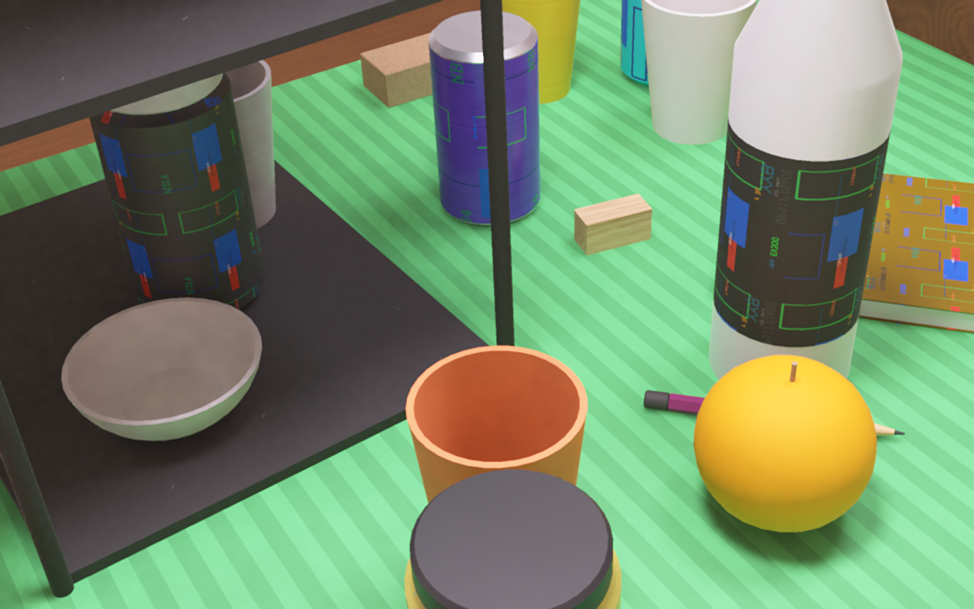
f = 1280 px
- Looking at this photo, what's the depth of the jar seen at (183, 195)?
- 682 mm
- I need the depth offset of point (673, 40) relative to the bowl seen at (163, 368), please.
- 136 mm
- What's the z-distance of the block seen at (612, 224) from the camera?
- 784 mm
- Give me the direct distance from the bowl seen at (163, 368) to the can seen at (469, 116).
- 232 mm
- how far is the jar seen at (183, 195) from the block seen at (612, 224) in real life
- 260 mm
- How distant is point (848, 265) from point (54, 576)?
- 402 mm
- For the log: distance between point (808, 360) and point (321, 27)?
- 267 mm
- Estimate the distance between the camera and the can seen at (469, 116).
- 769 mm
